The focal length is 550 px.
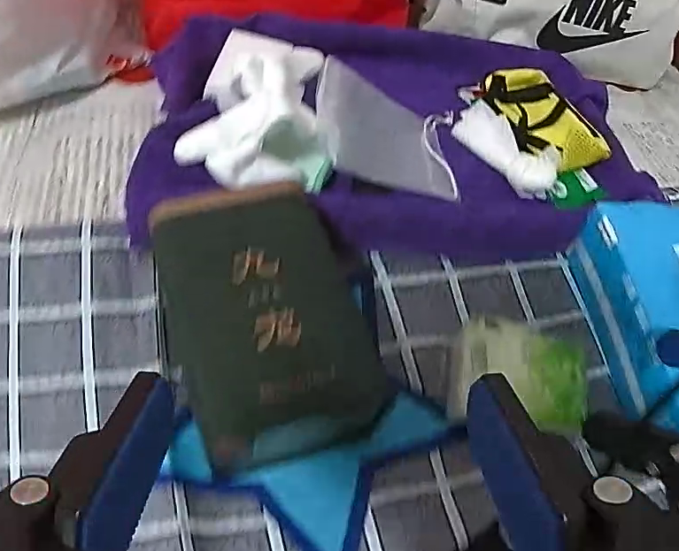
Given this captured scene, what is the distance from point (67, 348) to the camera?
255mm

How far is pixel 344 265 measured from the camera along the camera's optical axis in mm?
314

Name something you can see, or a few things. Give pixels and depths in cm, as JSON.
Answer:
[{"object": "grey pouch", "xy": [374, 128], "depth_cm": 33.6}, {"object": "purple towel", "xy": [506, 212], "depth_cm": 31.0}]

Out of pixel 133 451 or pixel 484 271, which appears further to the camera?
pixel 484 271

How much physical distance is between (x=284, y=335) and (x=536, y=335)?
5.69 inches

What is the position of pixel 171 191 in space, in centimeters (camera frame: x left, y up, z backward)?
(8.5, 4.2, -26.5)

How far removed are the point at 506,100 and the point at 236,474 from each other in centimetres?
33.2

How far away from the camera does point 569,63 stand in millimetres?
444

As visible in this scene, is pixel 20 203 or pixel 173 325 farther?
pixel 20 203

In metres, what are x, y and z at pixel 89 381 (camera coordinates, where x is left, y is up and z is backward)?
(0.124, -0.055, -0.249)

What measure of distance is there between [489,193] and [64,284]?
0.276 metres

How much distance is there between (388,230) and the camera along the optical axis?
1.010 ft

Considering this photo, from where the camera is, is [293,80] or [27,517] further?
[293,80]

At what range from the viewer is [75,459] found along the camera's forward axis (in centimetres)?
8.1

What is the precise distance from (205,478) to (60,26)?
1.029 feet

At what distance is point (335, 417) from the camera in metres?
0.211

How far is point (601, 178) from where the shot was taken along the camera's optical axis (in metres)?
0.384

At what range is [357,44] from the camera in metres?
0.426
